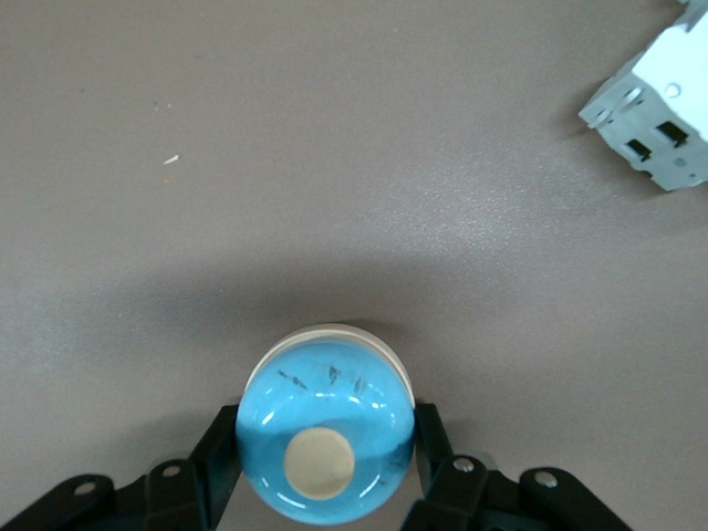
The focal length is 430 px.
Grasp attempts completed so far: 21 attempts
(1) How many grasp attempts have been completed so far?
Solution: 21 attempts
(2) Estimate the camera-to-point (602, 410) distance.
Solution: 15.3 centimeters
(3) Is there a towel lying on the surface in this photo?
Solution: No, there is no towel in view.
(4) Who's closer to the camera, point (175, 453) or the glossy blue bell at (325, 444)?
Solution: the glossy blue bell at (325, 444)
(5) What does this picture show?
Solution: A black gripper is around a glossy blue dome with a cream button-like circle, on a plain grey-brown surface with a pale boxy object in the top right corner.
